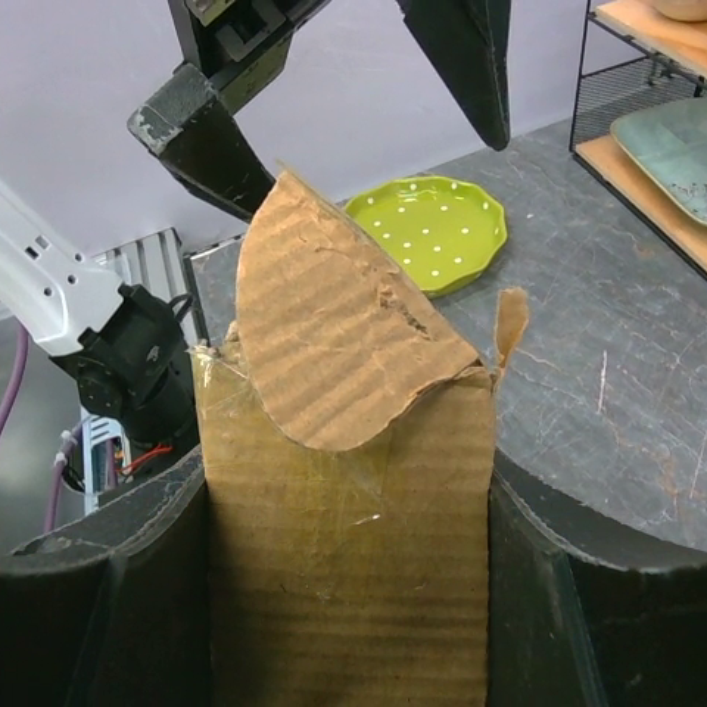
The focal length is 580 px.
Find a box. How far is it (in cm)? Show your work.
Pixel: (346, 408)
Edges: (202, 433), (492, 465)
Span in the image = √((492 - 202)² + (465 - 433)²) = 292 px
Physical span ≈ 4.8 cm
Depth = focal length · physical span / span in the image = 580 · 4.8 / 292 = 9.5 cm
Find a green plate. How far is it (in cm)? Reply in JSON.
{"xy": [438, 224], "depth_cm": 64.0}
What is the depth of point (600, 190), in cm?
63.9
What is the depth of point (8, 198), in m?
0.371
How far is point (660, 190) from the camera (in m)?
0.598
